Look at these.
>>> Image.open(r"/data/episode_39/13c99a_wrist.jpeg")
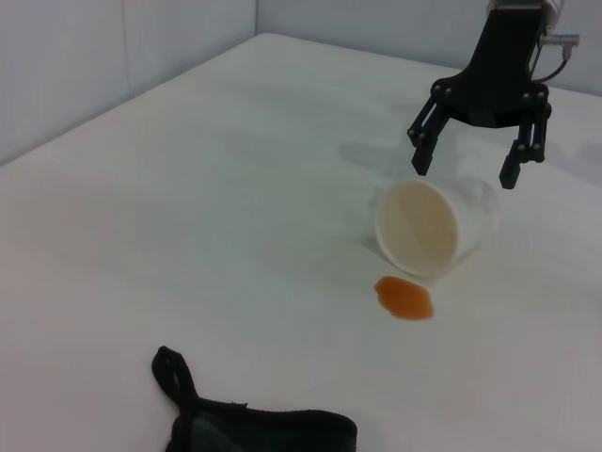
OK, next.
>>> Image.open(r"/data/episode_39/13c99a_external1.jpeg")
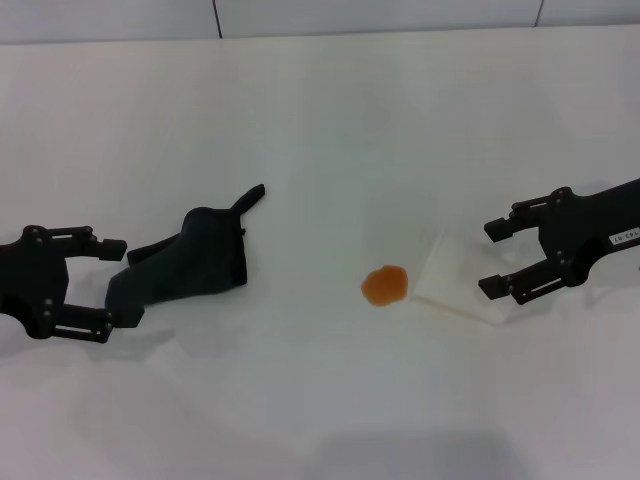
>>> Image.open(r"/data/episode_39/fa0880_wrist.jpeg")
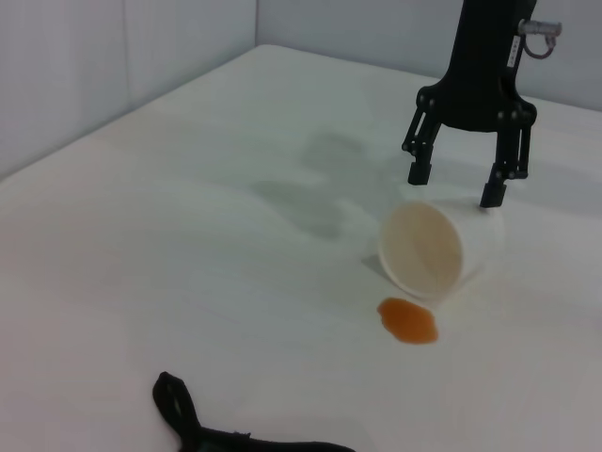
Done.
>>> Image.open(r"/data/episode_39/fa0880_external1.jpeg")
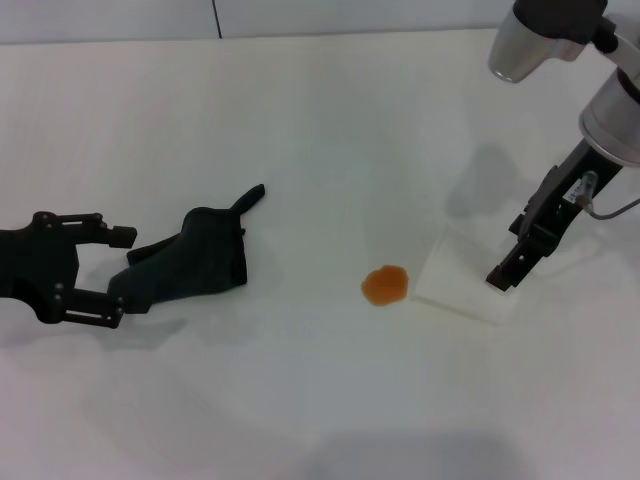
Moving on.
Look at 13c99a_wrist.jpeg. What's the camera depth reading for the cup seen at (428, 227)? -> 42.1 centimeters.
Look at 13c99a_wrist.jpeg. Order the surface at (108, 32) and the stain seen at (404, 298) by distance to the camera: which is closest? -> The stain seen at (404, 298).
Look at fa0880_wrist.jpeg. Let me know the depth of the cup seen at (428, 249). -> 42.3 centimeters.
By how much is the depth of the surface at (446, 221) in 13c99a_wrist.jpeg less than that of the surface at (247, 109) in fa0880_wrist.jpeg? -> 28.1 centimeters.
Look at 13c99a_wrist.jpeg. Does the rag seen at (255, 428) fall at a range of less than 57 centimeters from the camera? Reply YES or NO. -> YES.
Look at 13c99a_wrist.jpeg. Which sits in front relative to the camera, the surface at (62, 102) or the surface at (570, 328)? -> The surface at (570, 328).
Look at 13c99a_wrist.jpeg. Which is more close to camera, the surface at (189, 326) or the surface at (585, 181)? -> The surface at (189, 326).
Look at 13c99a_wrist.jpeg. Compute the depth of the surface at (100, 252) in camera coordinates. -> 40.4 centimeters.
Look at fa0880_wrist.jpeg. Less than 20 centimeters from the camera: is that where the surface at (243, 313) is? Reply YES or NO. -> NO.
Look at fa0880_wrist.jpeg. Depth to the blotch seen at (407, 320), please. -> 39.5 centimeters.
